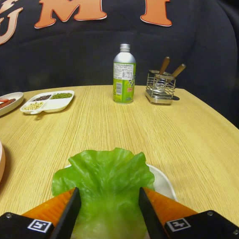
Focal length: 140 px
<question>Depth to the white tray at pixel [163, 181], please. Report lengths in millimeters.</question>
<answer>139mm</answer>
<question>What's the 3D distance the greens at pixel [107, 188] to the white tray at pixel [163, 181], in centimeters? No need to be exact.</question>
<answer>7cm</answer>
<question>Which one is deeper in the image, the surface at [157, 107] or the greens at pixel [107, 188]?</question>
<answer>the surface at [157, 107]</answer>
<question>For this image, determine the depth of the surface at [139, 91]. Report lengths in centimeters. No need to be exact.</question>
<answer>56cm</answer>
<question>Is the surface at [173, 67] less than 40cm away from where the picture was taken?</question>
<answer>no</answer>
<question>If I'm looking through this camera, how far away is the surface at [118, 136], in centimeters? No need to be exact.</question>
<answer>27cm</answer>
